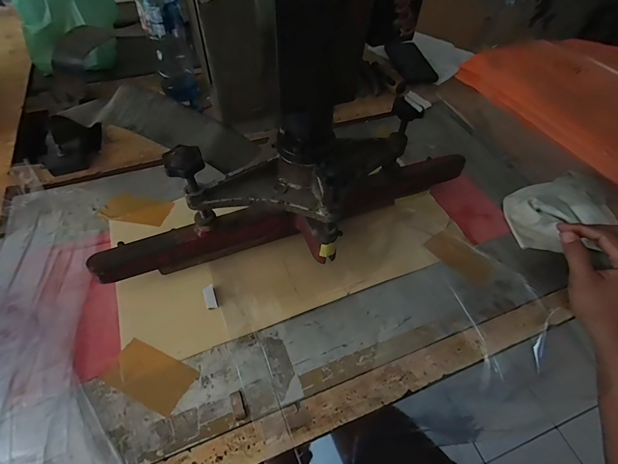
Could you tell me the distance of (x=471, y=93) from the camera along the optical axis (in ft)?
2.153

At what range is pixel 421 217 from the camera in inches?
18.22

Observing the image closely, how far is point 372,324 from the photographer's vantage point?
36.9 centimetres

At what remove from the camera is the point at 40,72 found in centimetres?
65.3

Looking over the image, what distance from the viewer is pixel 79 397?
309mm

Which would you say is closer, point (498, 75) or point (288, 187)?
point (288, 187)

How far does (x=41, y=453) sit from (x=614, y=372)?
58.8 cm

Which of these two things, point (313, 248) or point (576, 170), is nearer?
point (313, 248)

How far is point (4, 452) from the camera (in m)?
0.277

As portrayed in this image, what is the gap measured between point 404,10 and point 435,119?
21.6 centimetres

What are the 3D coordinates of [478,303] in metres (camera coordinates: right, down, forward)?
(0.203, 0.086, 0.385)

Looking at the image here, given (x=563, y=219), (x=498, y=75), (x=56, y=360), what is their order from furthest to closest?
(x=498, y=75) → (x=563, y=219) → (x=56, y=360)

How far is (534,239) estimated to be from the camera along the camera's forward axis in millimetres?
448

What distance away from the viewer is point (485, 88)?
66.0 centimetres

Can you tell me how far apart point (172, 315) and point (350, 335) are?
8.06 inches

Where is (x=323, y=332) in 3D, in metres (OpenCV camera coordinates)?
(0.016, 0.114, 0.362)

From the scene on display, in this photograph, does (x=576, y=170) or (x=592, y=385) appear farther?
(x=576, y=170)

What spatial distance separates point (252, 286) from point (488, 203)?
1.237ft

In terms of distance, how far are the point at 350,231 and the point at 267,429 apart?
9.86 inches

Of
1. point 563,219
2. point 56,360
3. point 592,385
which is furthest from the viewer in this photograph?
point 563,219

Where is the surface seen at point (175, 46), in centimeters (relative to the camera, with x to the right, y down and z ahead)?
(-24.4, -33.9, 58.8)

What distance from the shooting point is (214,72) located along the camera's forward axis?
0.501 m

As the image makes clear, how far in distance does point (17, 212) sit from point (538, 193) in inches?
29.42
